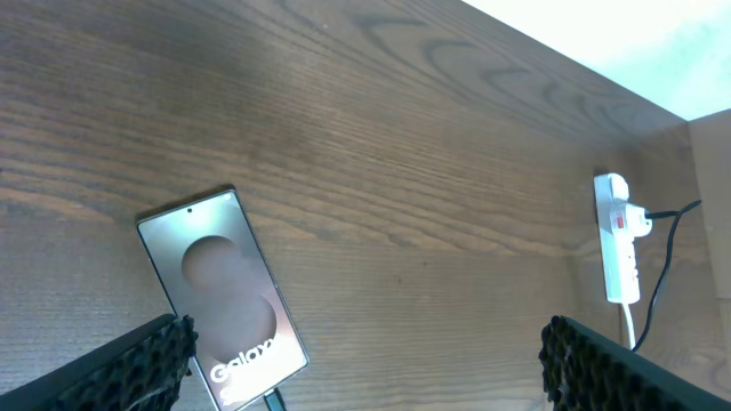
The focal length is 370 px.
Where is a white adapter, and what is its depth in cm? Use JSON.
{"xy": [625, 224], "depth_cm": 55.7}
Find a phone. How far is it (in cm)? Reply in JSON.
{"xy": [199, 240], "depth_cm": 28.8}
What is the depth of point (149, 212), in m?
0.281
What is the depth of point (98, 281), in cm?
25.9
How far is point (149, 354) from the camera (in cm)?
8.0
